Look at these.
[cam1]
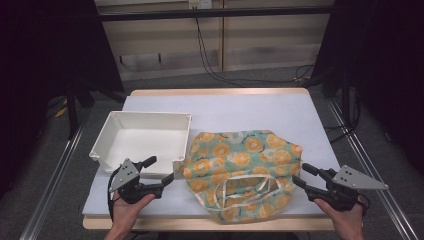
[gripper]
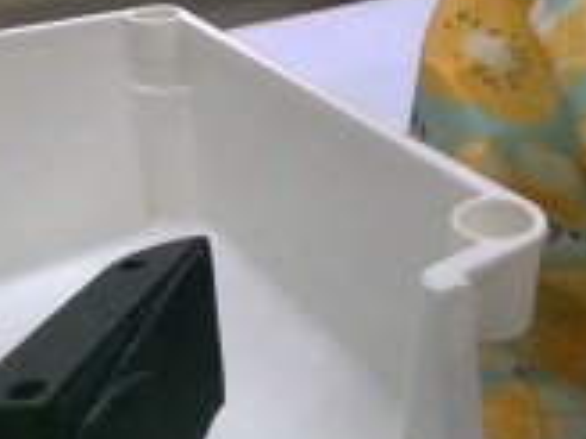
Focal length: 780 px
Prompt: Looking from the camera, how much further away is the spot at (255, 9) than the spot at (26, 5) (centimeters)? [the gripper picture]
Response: 30.9 cm more distance.

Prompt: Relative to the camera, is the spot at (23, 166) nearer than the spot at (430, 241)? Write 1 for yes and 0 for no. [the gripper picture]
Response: 0

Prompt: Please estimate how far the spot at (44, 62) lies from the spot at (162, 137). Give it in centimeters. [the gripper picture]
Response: Close to 4.6 cm.

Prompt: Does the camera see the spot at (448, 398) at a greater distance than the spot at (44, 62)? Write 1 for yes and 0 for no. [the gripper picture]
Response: 0

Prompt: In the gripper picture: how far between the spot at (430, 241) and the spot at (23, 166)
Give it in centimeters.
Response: My estimate is 16.2 cm.

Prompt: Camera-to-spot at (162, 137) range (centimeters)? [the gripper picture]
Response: 29.6 cm.

